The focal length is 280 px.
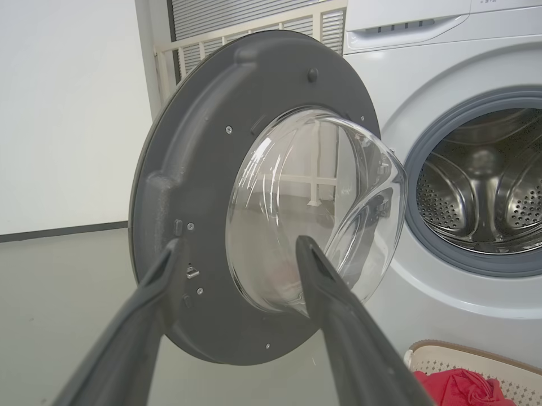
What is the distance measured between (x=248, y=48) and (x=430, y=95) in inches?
15.25

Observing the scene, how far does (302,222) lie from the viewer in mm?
365

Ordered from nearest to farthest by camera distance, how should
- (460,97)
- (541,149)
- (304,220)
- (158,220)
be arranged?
(158,220), (304,220), (460,97), (541,149)

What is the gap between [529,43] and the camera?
433 mm

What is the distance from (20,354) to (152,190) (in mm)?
853

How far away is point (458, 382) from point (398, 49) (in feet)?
1.966

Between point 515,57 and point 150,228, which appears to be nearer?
point 150,228

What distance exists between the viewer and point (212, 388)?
0.637 metres

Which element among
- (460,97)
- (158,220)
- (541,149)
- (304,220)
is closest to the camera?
(158,220)

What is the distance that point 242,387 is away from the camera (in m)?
0.642

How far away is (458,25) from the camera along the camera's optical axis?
1.535 feet

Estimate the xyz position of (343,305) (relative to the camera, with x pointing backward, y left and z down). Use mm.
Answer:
(-71, -19, 26)

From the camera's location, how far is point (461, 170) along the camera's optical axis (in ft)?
2.753

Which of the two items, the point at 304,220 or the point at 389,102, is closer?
the point at 304,220

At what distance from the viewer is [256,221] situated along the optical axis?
31.5 cm

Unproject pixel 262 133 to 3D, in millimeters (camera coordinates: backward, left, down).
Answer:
(-322, 9, -79)

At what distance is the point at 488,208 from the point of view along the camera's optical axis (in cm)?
83.3

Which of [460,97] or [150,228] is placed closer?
[150,228]

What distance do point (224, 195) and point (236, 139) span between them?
62mm

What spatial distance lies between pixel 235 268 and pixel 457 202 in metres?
0.821

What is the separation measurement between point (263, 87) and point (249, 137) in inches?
2.27

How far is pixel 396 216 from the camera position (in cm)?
44.1

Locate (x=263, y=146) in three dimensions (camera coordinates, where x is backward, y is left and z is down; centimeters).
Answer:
(-32.1, 0.8, -6.4)
